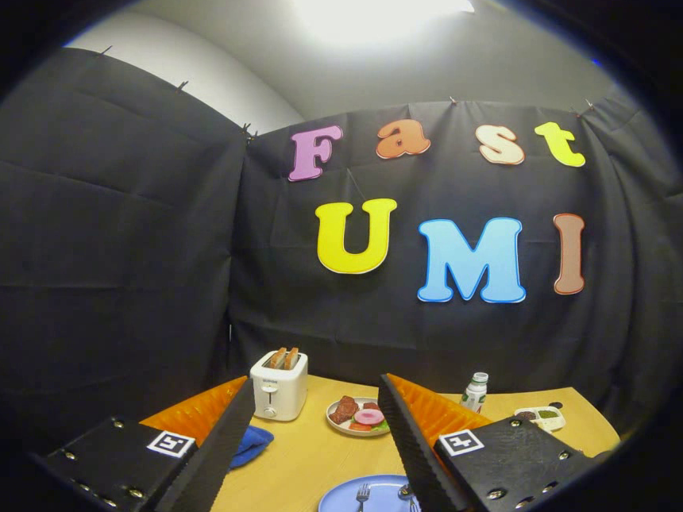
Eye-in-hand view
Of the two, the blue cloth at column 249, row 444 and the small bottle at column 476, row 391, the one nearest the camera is the blue cloth.
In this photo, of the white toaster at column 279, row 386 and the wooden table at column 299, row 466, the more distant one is the white toaster.
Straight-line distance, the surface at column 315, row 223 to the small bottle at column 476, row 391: 92.3 centimetres.
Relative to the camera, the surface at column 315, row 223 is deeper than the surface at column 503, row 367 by 41.7 centimetres.
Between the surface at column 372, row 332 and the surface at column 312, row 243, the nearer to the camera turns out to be the surface at column 372, row 332.
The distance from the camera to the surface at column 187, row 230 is 95.2 centimetres.
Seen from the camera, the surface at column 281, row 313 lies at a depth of 109.3 centimetres.
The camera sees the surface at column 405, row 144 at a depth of 99.7 centimetres.
